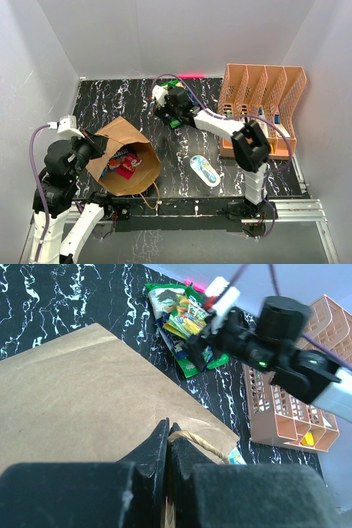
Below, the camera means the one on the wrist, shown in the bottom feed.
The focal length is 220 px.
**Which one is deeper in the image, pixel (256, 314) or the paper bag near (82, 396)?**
Pixel (256, 314), it's more distant.

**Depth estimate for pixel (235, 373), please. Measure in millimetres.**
Around 684 millimeters.

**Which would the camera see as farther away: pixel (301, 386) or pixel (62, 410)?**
That's pixel (301, 386).

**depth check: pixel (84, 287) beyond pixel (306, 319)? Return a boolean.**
true

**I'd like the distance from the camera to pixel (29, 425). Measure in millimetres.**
Estimated at 221 millimeters.

